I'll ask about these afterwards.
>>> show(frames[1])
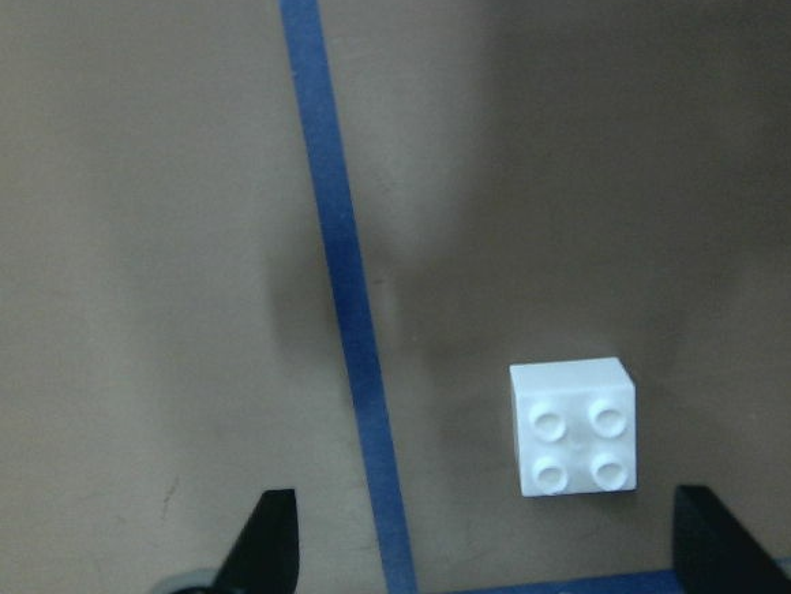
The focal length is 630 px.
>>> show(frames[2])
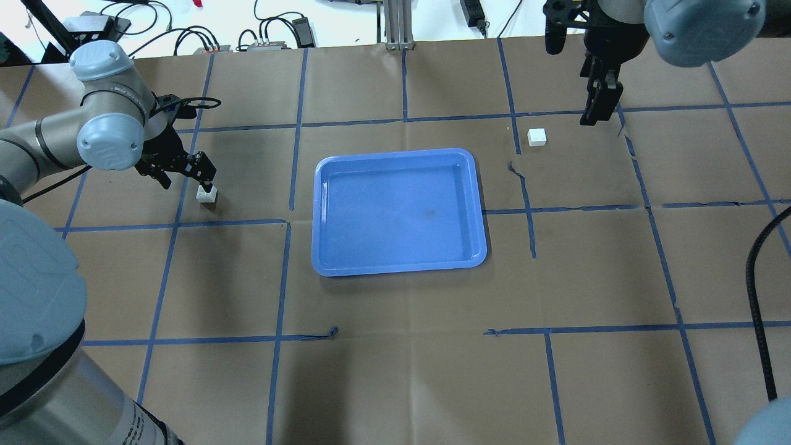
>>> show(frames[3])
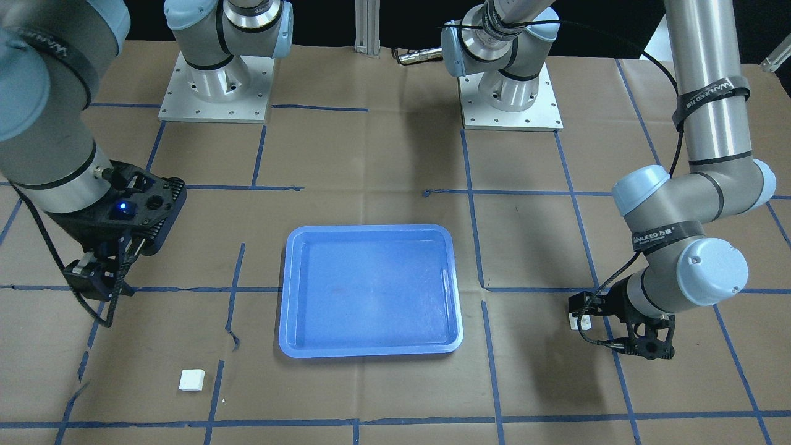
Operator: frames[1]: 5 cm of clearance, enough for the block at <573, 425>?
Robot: yep
